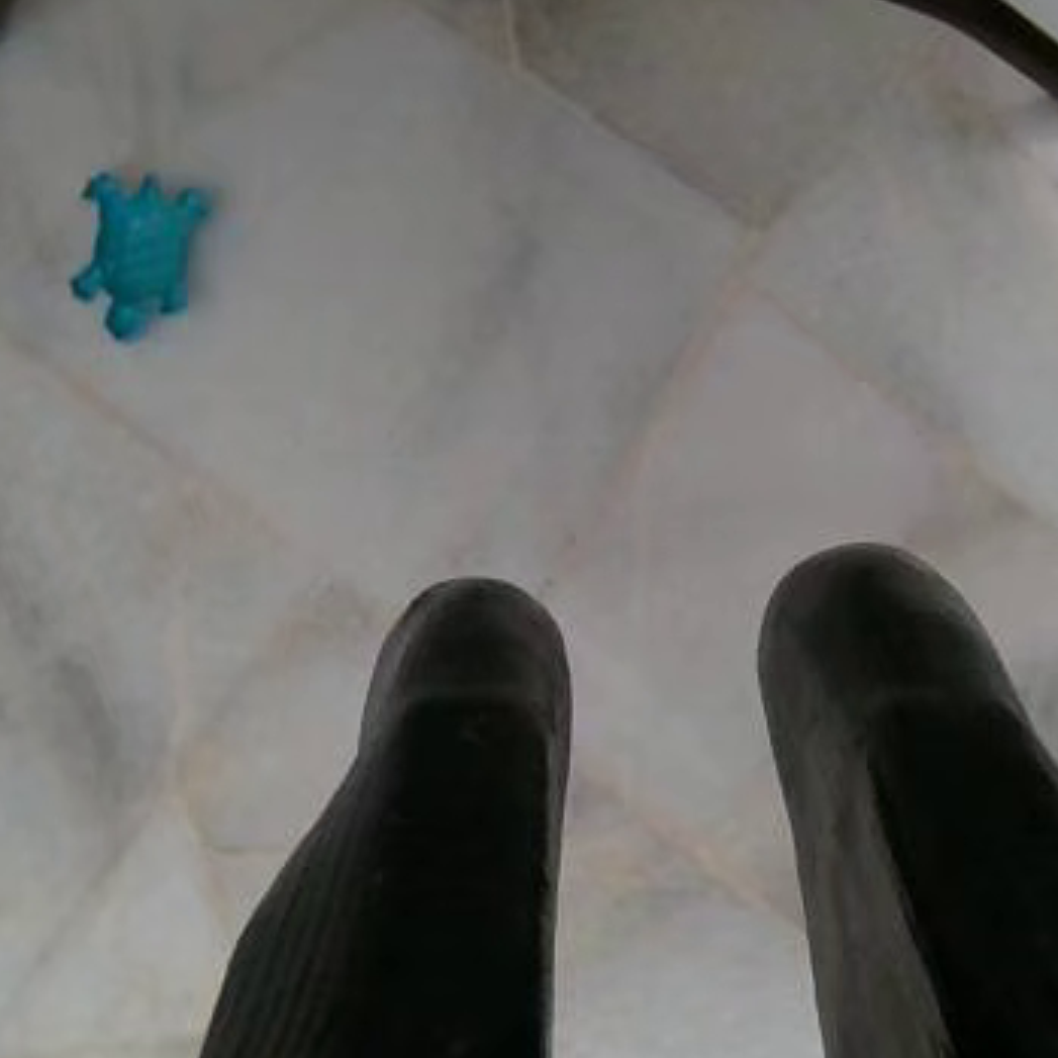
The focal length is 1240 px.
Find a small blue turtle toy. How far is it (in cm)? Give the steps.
Pixel: (140, 247)
Edges: (113, 337), (153, 178)
Size in pixels = √((153 − 113)² + (337 − 178)²) = 164 px
Real size ≈ 9.3 cm
Distance from the camera = focal length × real size / size in pixels = 1240 × 9.3 / 164 = 70.3 cm
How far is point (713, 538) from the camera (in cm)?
66.0
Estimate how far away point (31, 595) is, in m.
0.699
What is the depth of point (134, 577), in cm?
69.3
